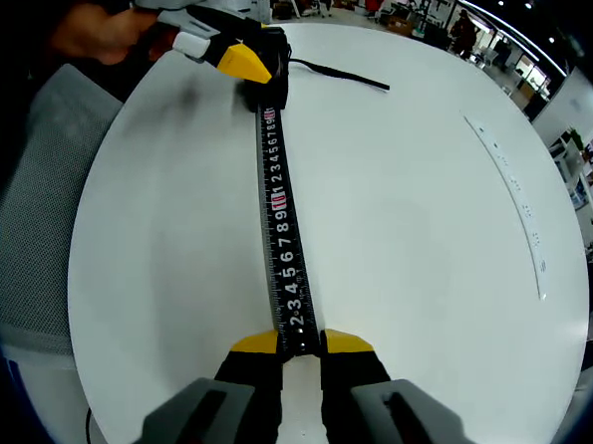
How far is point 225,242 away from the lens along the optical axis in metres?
0.143

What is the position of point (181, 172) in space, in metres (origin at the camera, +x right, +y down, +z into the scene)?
(-0.104, -0.045, 0.168)

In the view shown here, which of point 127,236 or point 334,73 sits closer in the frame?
point 127,236

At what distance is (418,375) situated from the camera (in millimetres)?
104

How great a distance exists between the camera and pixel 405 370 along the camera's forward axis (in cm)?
10.7

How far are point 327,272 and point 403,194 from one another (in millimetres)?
93

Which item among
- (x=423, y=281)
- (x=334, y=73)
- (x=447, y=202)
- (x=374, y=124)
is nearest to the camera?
(x=423, y=281)

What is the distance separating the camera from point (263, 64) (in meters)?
0.148

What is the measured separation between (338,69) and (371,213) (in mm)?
235

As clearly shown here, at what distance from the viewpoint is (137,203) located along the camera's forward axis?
15.6 centimetres

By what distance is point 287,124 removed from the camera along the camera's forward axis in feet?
0.619

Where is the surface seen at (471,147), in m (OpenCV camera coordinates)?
(0.232, -0.103, 0.196)

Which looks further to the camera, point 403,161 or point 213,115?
point 213,115

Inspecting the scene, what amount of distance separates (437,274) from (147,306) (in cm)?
22.7

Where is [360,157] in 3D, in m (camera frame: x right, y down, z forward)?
(0.056, -0.057, 0.174)

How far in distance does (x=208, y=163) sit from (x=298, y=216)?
0.095 meters

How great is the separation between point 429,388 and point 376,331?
7.6 cm

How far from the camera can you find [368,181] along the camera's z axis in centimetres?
16.4

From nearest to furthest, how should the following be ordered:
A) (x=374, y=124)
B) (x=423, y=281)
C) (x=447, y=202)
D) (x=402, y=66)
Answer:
1. (x=423, y=281)
2. (x=447, y=202)
3. (x=374, y=124)
4. (x=402, y=66)

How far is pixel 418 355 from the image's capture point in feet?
0.364

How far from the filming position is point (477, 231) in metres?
0.149

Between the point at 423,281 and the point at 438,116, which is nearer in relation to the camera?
the point at 423,281

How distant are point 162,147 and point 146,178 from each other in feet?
0.129
